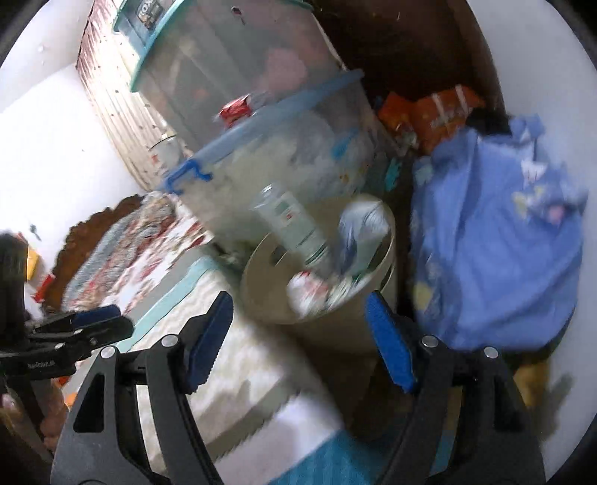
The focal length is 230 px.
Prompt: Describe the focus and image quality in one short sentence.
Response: The image is somewhat soft and blurry, with little fine detail visible.

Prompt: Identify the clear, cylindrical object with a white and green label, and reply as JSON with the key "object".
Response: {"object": "plastic bottle"}

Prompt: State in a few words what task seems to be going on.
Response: Putting trash in a bin

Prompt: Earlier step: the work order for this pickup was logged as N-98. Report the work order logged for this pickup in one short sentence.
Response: The work order was logged as N-98.

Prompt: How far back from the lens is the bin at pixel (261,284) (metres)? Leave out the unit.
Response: 0.343

